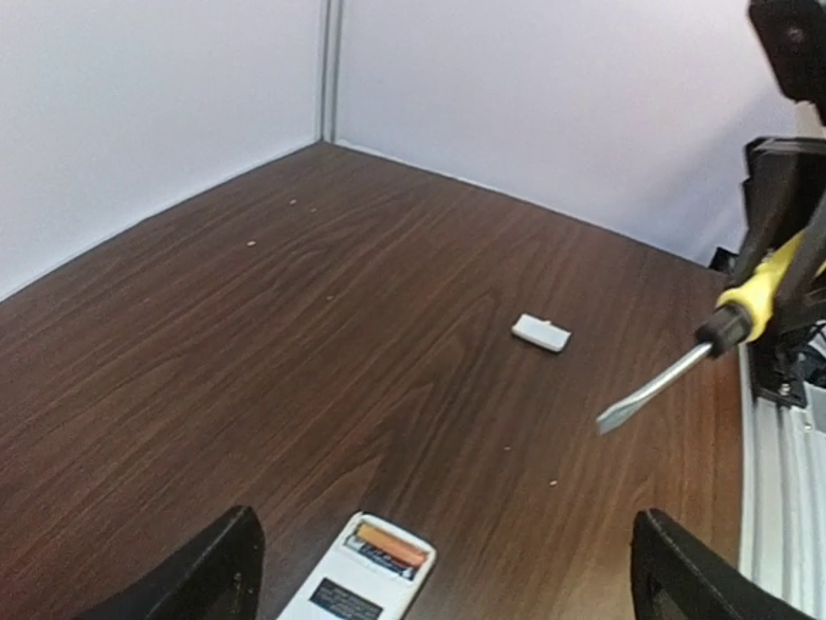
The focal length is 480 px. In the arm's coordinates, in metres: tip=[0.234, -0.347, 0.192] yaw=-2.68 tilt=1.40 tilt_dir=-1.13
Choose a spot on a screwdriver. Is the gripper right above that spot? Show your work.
Screwdriver: at (743, 311)
Where the gripper would land: below the picture
Gap right in the picture: about 0.096 m
Gap up in the picture: about 0.062 m
Picture right, in the arm's axes = (cos(yaw), sin(yaw)) = (cos(-2.68), sin(-2.68)) = (-0.895, -0.445)
Picture up, in the arm's axes = (-sin(yaw), cos(yaw)) = (0.445, -0.895)
Move = gap right * picture right + gap up * picture up = 0.096 * (-0.895, -0.445) + 0.062 * (0.445, -0.895) = (-0.058, -0.098) m
Goal = tip + move = (0.234, -0.347) + (-0.058, -0.098) = (0.176, -0.445) m
Distance to move = sqrt((-0.058)^2 + (-0.098)^2) = 0.114 m
Lined up (within 0.02 m)? 0.114 >= 0.02, so no
